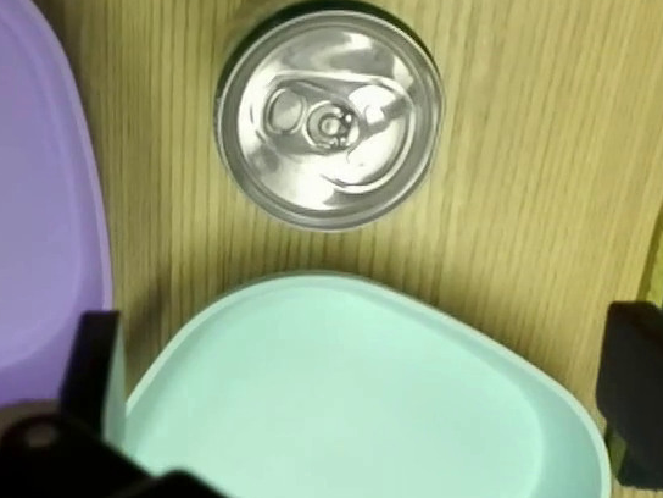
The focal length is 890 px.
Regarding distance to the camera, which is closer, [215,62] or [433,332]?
[215,62]

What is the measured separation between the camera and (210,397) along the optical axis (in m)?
0.349

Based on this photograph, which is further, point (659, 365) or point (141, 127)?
point (141, 127)

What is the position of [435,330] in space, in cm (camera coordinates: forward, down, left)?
(34.5, 3.0, -3.8)

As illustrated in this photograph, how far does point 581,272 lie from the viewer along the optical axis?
1.141 feet

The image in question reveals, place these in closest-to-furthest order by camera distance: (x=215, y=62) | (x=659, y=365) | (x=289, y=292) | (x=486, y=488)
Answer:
(x=659, y=365) → (x=215, y=62) → (x=289, y=292) → (x=486, y=488)

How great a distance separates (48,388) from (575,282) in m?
0.199

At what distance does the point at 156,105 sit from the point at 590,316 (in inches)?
7.09

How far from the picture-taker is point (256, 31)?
0.207 m

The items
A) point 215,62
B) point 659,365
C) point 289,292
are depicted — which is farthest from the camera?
point 289,292

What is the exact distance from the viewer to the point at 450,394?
36.0 cm

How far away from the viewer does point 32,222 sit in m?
0.315

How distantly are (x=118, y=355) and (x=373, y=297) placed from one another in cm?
20.2

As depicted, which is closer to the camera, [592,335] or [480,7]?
[480,7]

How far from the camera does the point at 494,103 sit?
32.1 centimetres

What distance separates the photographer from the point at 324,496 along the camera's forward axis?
0.371 meters

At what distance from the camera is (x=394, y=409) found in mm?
361

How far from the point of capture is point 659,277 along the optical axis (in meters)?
0.346

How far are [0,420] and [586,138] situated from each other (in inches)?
10.18

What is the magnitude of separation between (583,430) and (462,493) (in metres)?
0.059

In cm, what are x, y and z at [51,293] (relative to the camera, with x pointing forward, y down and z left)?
(32.4, 1.7, 10.5)

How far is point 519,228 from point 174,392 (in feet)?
0.472

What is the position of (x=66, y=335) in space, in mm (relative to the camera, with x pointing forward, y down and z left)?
(323, 32, 99)
